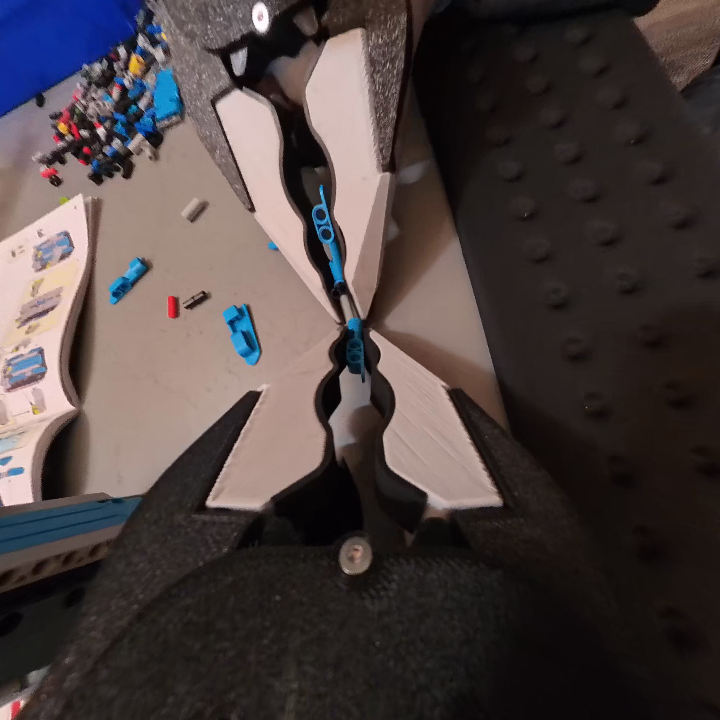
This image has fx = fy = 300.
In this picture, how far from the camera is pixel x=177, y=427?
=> 179 mm
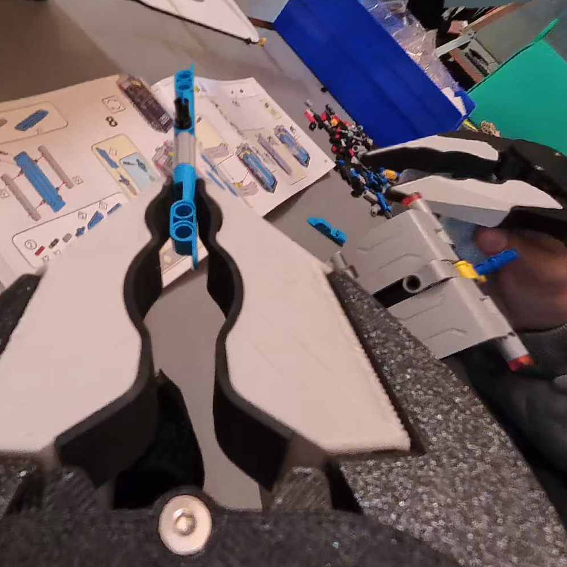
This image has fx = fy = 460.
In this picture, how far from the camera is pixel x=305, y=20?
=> 609 mm
